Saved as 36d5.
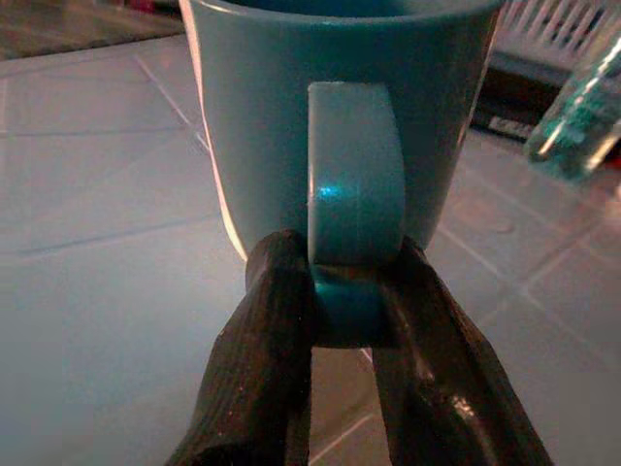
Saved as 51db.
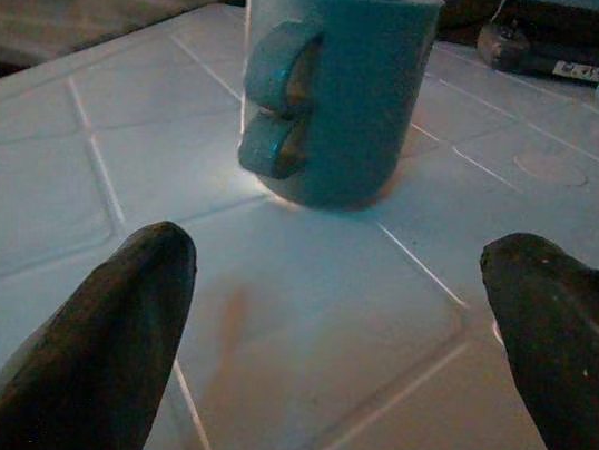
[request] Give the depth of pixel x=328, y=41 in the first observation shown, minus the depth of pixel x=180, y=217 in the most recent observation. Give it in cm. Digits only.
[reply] -10.1
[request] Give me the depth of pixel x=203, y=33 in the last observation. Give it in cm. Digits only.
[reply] 38.2
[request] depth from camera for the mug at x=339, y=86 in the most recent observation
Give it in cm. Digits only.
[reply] 15.3
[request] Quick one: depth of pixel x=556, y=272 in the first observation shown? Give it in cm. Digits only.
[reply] 23.6
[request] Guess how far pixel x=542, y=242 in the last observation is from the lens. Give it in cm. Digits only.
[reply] 8.9
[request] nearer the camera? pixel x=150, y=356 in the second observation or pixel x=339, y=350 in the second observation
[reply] pixel x=150, y=356 in the second observation
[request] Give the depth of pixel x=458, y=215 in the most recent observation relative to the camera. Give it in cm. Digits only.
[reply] 19.8
